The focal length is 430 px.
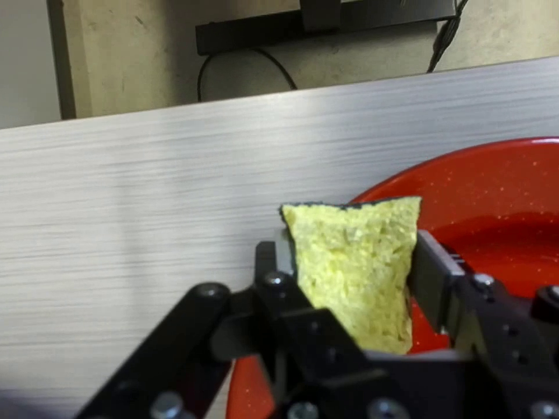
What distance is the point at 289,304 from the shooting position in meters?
0.114

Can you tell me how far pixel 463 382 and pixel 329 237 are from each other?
70 mm

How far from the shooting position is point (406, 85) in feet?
0.620

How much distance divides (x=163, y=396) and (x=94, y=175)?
0.153 metres

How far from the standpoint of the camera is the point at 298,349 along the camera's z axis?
9.3cm

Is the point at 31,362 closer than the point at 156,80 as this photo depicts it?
Yes

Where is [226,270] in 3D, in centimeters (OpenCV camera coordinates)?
(-2.6, 3.0, 20.6)

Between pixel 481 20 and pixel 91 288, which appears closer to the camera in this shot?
pixel 91 288

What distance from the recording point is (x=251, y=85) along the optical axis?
3.625 feet

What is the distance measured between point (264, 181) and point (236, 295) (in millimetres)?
84

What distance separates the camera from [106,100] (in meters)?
1.144

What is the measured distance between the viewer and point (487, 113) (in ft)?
0.611

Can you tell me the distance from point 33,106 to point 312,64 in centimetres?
67.6

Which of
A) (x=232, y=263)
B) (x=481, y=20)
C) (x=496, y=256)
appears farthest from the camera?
(x=481, y=20)

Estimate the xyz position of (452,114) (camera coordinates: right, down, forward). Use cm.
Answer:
(7.5, -4.1, 18.8)

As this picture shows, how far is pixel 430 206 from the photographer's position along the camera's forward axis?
0.564ft

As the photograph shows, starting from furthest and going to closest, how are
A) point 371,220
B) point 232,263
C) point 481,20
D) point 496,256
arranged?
point 481,20
point 232,263
point 496,256
point 371,220

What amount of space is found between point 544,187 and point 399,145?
0.058 metres

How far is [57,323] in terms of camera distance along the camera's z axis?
0.218 m

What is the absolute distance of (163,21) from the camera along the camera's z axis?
110.8cm

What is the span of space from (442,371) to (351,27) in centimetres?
101.2

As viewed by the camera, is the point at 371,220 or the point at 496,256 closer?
the point at 371,220

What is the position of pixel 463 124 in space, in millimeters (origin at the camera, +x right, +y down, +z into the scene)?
(80, -37, 188)
